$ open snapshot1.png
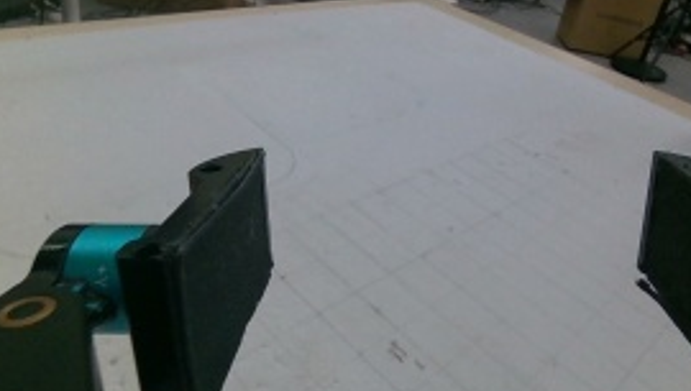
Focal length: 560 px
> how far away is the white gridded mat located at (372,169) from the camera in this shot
Around 12 inches
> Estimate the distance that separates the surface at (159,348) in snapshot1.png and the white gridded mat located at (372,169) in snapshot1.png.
Around 10 inches
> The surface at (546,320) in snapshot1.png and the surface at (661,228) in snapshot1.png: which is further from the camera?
The surface at (546,320) in snapshot1.png
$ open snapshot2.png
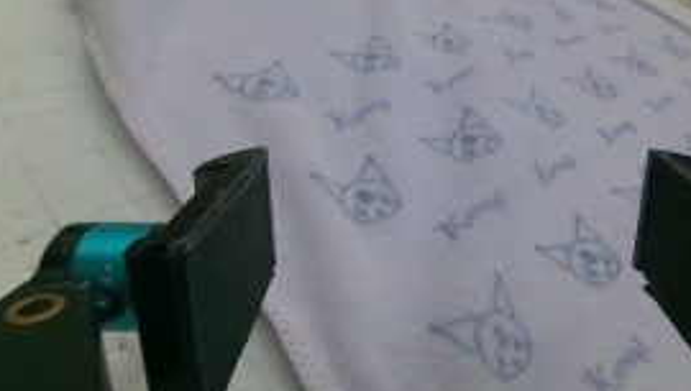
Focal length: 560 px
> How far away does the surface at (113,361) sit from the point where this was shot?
Around 5 inches
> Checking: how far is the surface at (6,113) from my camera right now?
Around 7 inches
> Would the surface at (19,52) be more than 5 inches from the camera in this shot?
Yes
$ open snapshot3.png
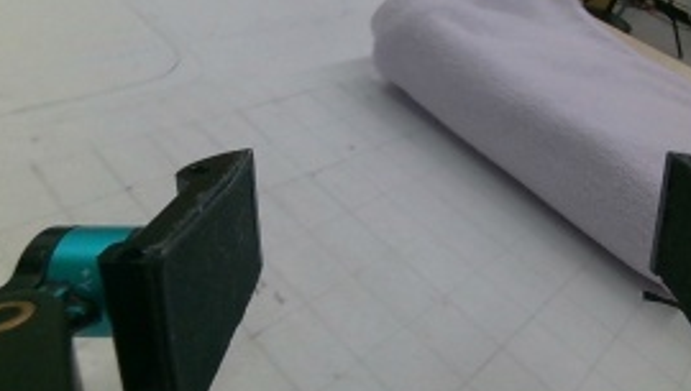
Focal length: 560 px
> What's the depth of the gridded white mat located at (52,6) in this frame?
Around 11 inches
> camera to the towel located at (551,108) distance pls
Around 9 inches
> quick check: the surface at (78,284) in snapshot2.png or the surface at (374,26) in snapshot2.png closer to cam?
The surface at (78,284) in snapshot2.png
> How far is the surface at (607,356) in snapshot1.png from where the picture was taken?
Around 8 inches
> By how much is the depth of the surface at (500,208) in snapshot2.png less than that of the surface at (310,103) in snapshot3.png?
3 inches
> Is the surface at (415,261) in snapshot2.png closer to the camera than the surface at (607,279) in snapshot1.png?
Yes
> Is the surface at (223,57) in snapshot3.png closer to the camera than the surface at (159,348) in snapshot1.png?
No
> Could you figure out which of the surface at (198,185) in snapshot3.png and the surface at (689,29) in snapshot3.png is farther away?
The surface at (689,29) in snapshot3.png
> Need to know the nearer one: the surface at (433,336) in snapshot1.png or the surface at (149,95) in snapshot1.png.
The surface at (433,336) in snapshot1.png
